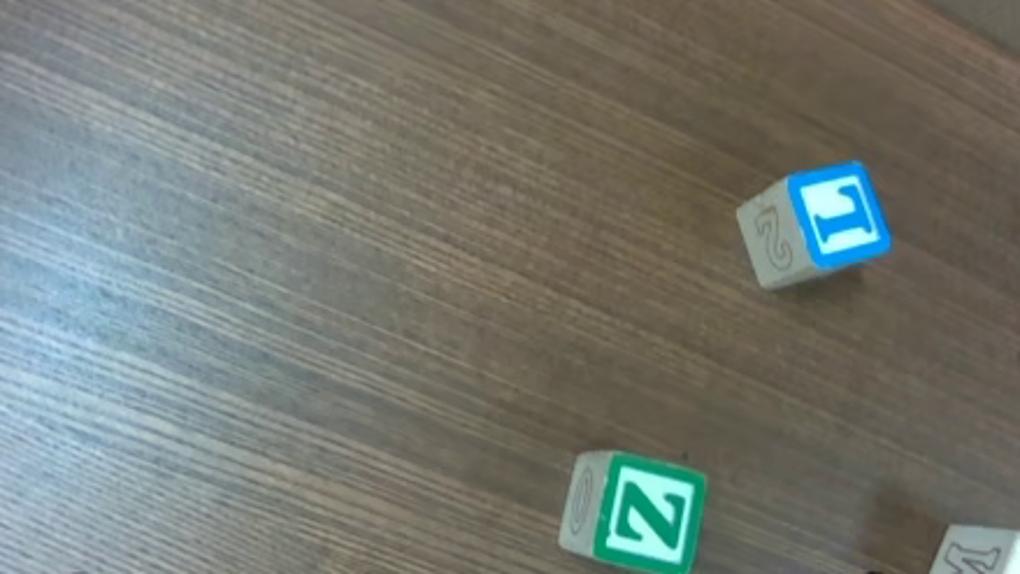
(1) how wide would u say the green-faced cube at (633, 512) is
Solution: Approximately 0.038 m.
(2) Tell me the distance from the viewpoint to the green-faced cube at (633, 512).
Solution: Approximately 0.208 m.
